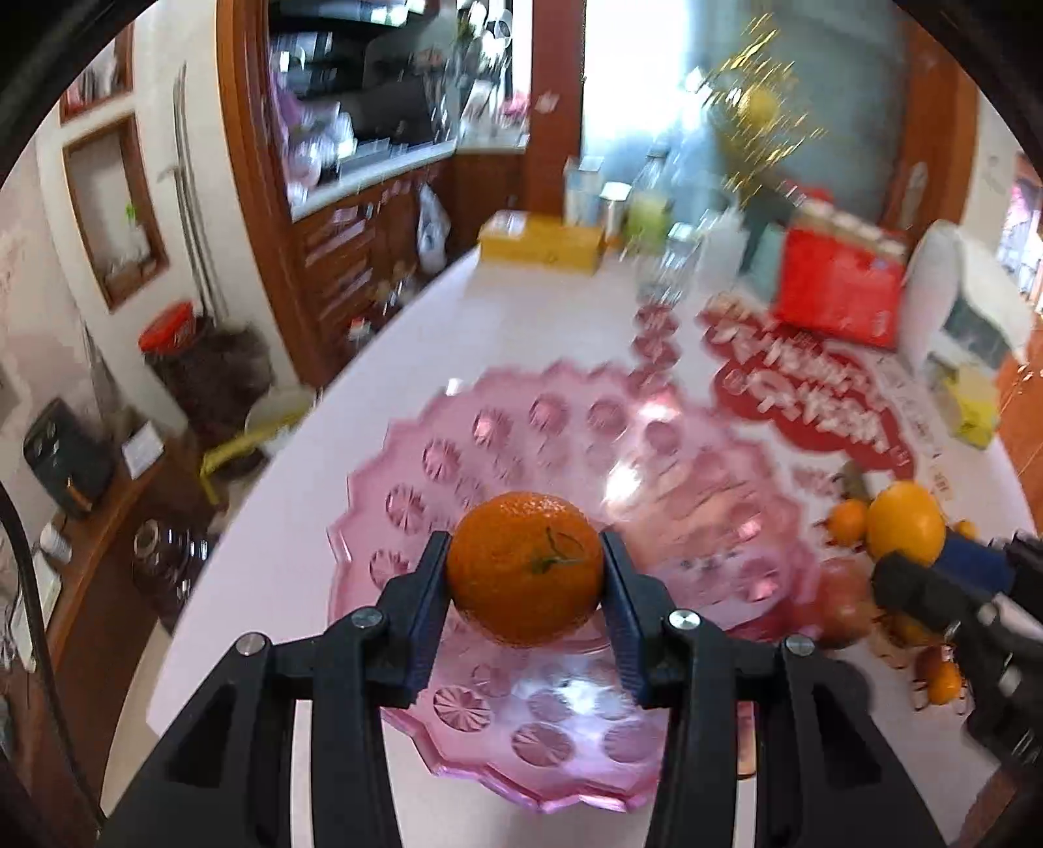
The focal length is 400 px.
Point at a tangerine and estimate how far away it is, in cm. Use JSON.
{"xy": [525, 566], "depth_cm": 9.2}
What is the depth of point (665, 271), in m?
0.51
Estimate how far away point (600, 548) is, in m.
0.10
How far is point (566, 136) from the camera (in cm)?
53.9
